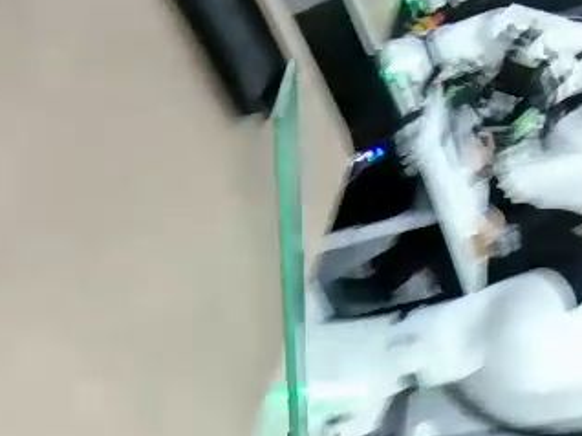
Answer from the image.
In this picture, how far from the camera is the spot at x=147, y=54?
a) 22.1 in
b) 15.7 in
a
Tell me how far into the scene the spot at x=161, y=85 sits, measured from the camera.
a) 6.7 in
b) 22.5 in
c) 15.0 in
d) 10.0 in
b
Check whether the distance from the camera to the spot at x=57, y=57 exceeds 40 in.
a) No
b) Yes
a
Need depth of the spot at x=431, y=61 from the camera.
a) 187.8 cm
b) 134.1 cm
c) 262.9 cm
a
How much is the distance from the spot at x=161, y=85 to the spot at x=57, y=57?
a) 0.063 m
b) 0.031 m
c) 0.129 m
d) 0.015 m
c
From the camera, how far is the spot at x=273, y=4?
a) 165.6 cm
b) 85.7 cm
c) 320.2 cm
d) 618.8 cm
b
